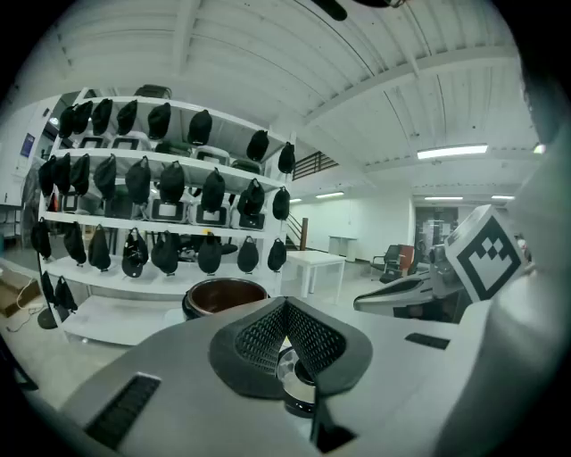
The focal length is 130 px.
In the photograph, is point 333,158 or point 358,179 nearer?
point 333,158

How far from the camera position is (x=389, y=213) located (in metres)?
3.316

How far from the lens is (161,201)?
2.462 ft

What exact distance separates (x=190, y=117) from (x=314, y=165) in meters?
4.145

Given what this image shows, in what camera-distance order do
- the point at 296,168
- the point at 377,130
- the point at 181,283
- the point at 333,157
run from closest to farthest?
the point at 181,283, the point at 377,130, the point at 333,157, the point at 296,168

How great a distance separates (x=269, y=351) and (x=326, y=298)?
235.1 cm

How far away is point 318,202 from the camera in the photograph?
5141 millimetres

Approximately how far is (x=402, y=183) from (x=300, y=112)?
11.461 feet

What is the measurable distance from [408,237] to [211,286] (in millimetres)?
4405

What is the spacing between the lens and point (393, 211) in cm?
322.6

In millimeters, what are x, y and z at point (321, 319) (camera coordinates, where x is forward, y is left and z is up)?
(65, -21, -50)

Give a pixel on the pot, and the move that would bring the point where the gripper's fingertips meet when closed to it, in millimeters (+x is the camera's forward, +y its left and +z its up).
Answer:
[223, 294], offset (307, 213, -168)

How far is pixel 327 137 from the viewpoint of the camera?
2.157 m

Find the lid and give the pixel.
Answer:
(294, 379)

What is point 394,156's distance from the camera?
2216 mm

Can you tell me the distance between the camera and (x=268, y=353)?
0.245ft

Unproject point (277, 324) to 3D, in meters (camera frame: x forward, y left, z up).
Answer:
(0.086, 0.004, -0.068)

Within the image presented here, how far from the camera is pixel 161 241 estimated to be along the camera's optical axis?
59.6 centimetres

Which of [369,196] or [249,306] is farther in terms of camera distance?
[369,196]
